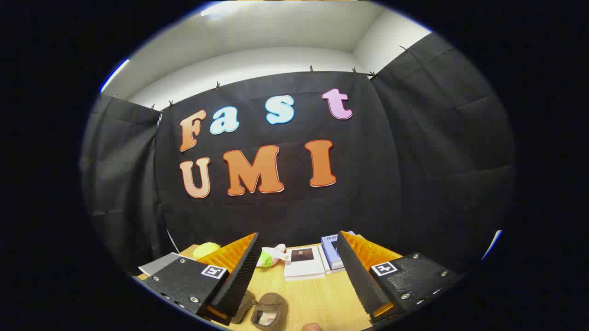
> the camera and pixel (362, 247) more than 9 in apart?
no
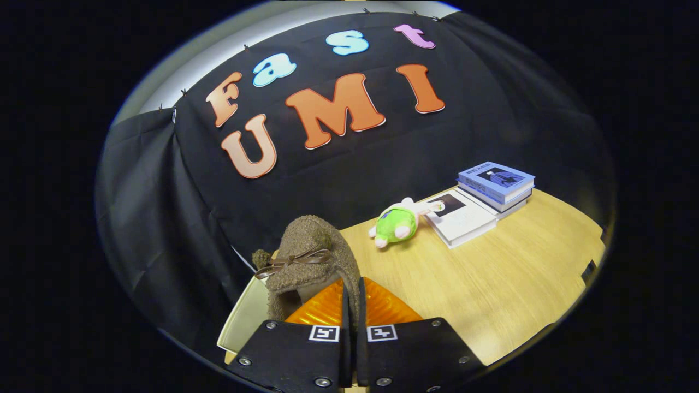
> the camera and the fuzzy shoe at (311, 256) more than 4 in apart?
yes
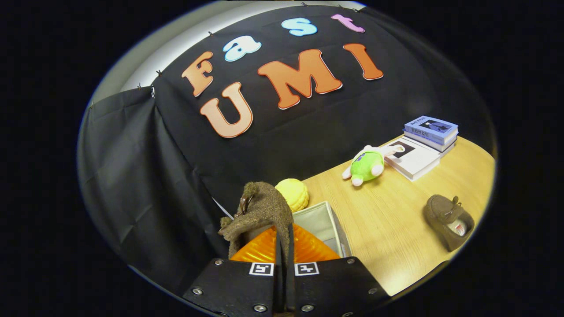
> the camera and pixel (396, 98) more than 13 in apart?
yes
